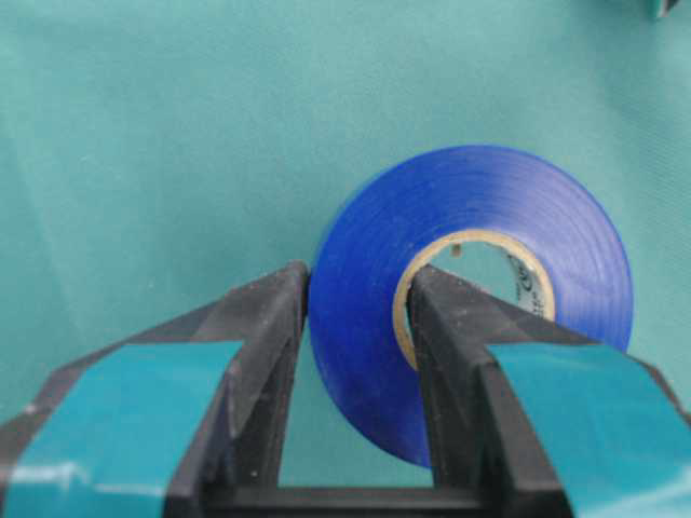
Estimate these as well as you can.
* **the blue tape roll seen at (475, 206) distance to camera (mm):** 142
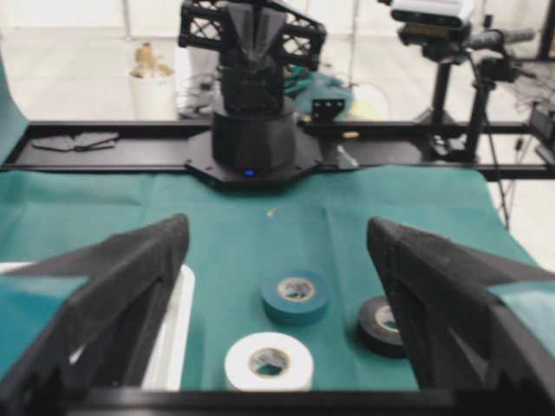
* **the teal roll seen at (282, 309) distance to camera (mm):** 543
